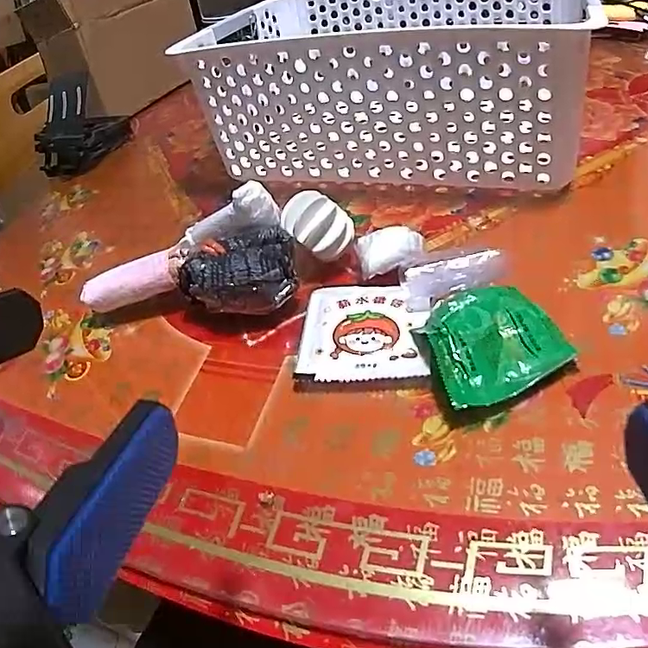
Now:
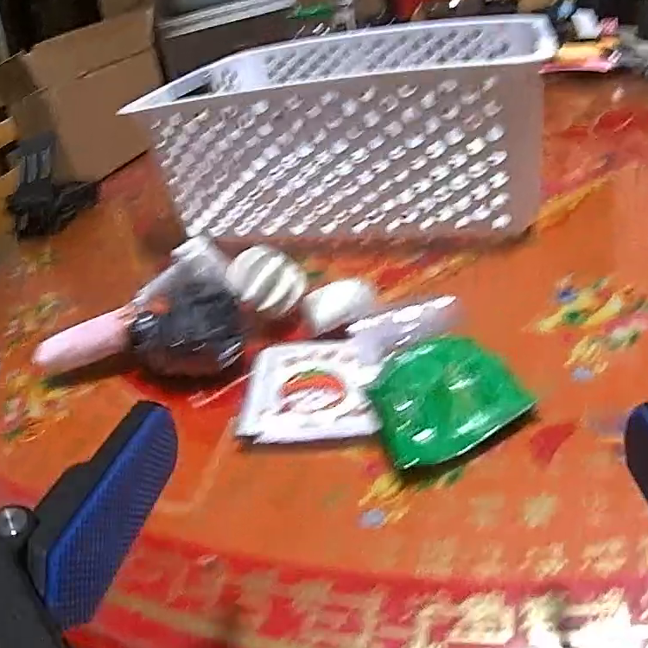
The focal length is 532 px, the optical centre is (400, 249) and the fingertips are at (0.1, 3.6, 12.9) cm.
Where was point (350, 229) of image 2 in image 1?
[396, 175]
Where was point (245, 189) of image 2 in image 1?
[293, 133]
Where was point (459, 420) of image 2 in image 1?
[506, 367]
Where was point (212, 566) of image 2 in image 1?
[269, 502]
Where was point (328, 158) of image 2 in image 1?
[377, 107]
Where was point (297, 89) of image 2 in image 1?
[351, 39]
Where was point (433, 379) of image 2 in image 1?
[482, 327]
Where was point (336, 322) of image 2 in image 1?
[386, 268]
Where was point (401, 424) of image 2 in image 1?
[455, 368]
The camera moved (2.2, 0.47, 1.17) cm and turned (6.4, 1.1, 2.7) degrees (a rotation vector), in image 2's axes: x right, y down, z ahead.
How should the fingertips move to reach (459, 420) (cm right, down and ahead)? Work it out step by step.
Same point in image 1: (506, 367)
Lens distortion: small
Corrected for the turn = (506, 367) rotated by (-6.4, -1.1, -2.7) degrees = (506, 425)
Parallax in x = 506 - 459 = 47 px
Pixels from centre = 506 - 400 = 106 px
Depth = (focal length * move right - pixels from centre * move ahead) / parallax = (532 * 2.2 - 106 * 1.17) / 47 = (1170.4 - 124.02) / 47 = 1046.38 / 47 = 22.3 cm
Right of the camera: about 2.6 cm
Down from the camera: about 7.4 cm
From the fingertips = (right, down, depth) - fingertips = (2.6, 7.4, 22.3) - (0.1, 3.6, 12.9) = (2.5, 3.8, 9.4) cm
Is that point where the fingertips would close? no
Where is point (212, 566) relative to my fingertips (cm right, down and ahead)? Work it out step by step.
Same point in image 1: (269, 502)
Lens distortion: too large to triangulate
Estimated depth: about 17.6 cm
Right of the camera: about -7.6 cm
Down from the camera: about 12.7 cm
From the fingertips = (right, down, depth) - fingertips = (-7.6, 12.7, 17.6) - (0.1, 3.6, 12.9) = (-7.7, 9.1, 4.7) cm
Is that point where the fingertips would close? no
